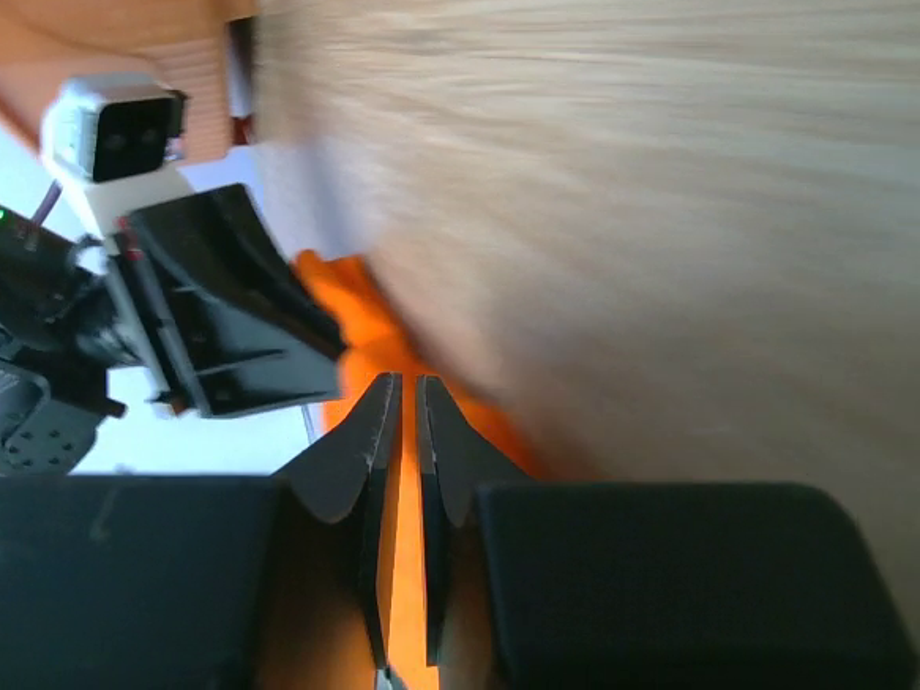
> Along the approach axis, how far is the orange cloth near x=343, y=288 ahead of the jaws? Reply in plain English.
9.0 cm along the approach axis.
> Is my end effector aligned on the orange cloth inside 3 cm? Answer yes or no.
No
